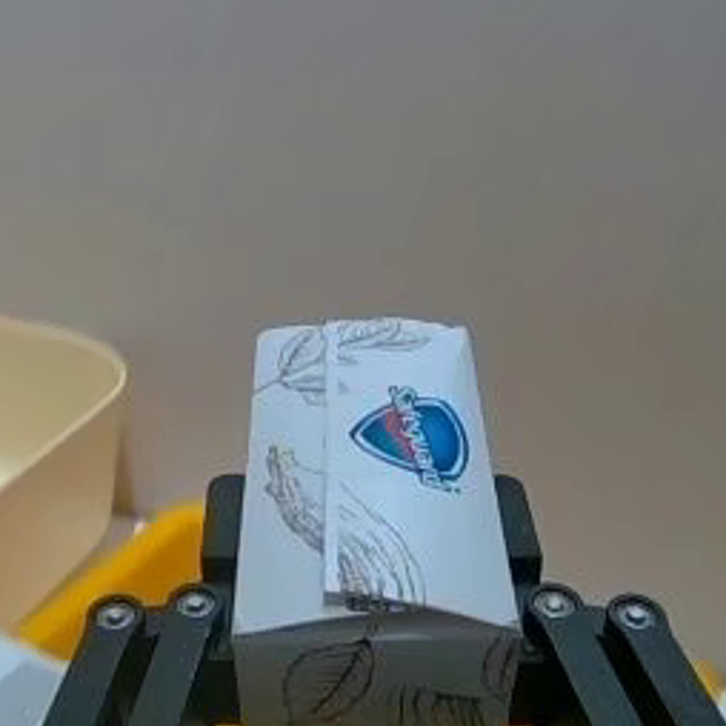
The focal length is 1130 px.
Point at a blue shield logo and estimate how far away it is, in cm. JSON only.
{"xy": [418, 435], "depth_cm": 15.5}
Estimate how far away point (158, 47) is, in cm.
43.6
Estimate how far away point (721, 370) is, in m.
0.387
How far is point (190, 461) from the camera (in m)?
0.490
